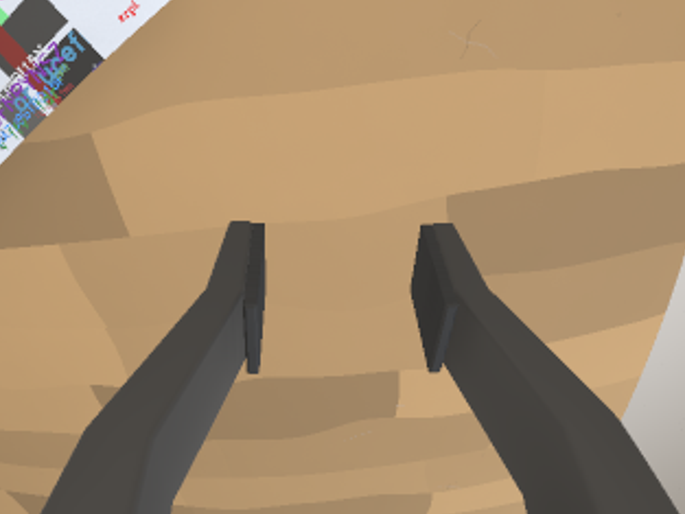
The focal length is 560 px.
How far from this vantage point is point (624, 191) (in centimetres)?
22.0

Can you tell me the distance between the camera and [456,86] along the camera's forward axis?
185mm

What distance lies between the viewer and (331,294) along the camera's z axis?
24.2 centimetres

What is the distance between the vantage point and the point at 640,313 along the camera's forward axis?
27.2 cm

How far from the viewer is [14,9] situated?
144 mm

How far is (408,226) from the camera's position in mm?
222

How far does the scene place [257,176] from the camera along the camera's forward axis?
202 mm

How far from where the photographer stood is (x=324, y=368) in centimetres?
27.4
